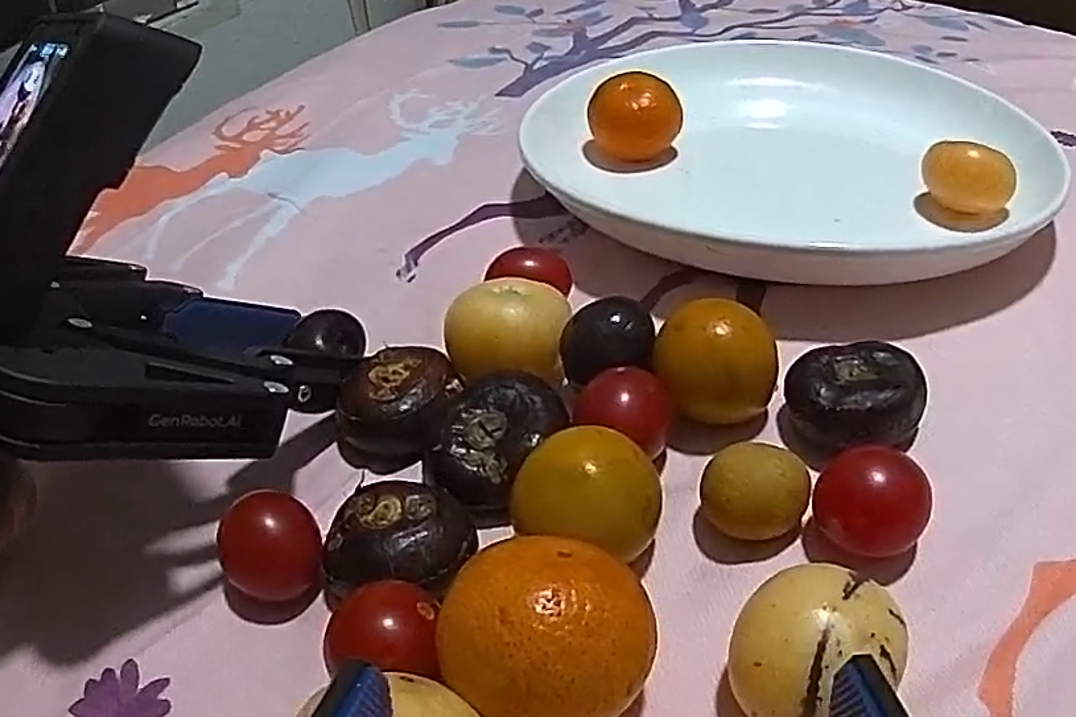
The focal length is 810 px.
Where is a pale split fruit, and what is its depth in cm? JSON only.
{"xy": [817, 614], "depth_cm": 16.2}
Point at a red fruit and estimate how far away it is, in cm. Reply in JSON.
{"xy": [869, 495], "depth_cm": 19.6}
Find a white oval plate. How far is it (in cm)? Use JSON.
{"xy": [788, 180], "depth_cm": 36.0}
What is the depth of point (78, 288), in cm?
20.9
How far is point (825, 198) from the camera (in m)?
0.346
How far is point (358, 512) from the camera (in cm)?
20.5
